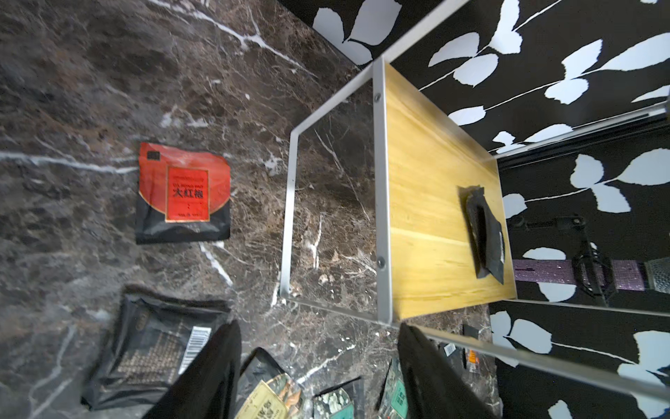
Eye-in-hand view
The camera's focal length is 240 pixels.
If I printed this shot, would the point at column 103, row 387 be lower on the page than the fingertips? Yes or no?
yes
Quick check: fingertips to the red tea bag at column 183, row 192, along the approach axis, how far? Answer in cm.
14.7 centimeters
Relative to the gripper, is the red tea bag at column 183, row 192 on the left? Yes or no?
yes
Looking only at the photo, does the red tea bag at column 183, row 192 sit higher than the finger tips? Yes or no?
yes
